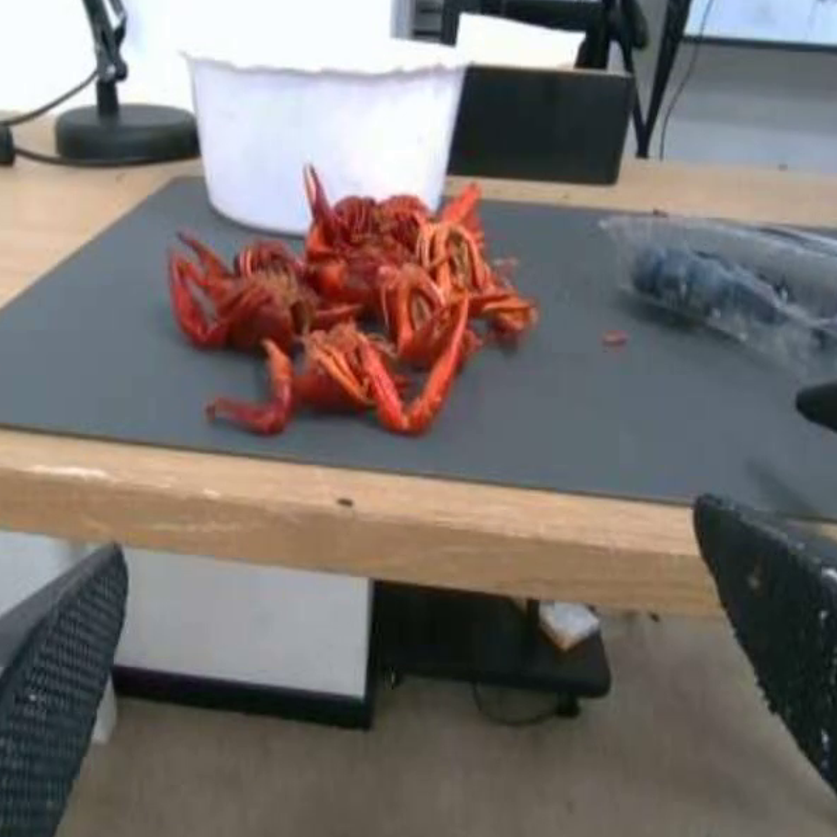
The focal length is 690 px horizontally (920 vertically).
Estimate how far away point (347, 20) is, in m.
0.76
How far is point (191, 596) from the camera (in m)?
1.16
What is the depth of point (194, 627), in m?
1.18
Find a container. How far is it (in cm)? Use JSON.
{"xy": [365, 113], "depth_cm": 45.2}
